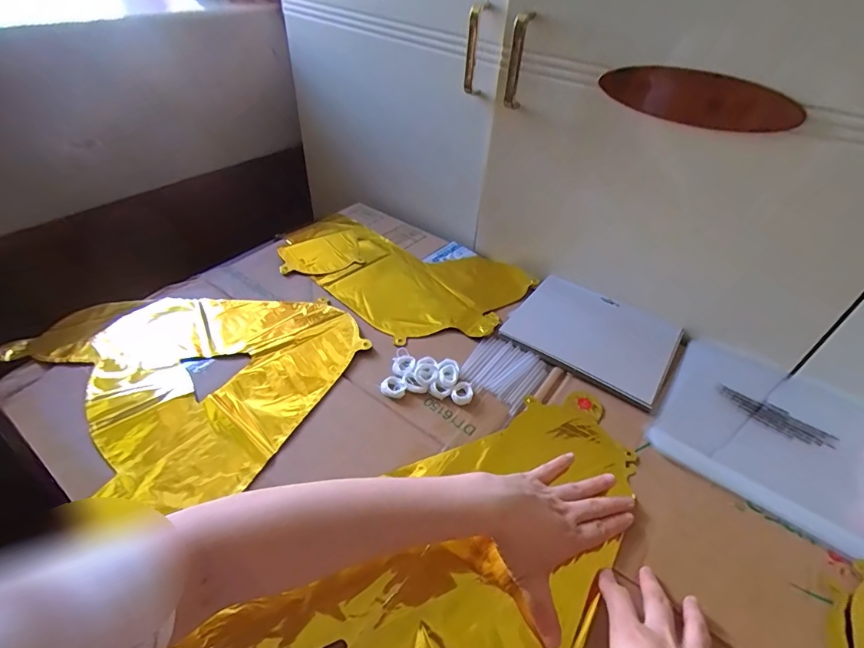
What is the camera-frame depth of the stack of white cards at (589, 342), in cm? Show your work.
Edges: (524, 299), (667, 372)
Actual size across the line of sight ≈ 20.8 cm
Apparent size = √((667 − 524)² + (372 − 299)²) = 161 px
Focal length ≈ 440 px
Distance from the camera = focal length × actual size / apparent size = 440 × 20.8 / 161 = 56.8 cm
